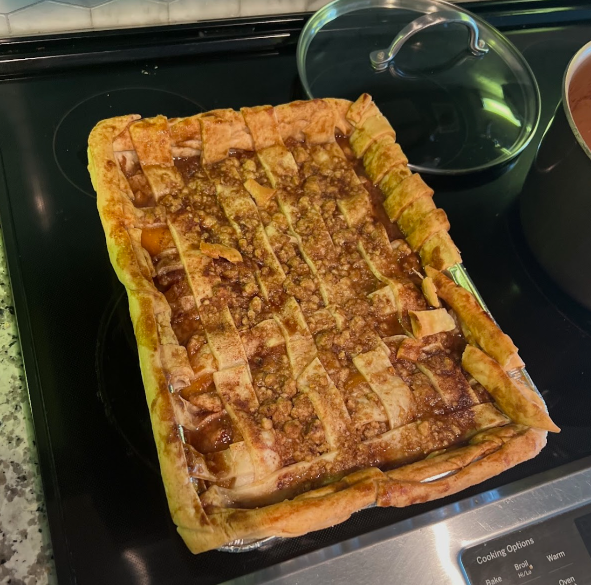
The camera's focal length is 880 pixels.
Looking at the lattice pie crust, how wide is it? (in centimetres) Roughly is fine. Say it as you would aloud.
Twenty-seven centimetres
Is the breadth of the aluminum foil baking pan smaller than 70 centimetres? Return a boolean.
True
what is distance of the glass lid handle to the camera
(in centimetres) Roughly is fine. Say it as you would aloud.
Eighty-two centimetres
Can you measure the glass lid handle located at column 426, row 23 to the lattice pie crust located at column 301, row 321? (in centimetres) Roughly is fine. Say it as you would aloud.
Thirty-four centimetres
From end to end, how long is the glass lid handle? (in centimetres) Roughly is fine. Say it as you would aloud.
Eleven centimetres
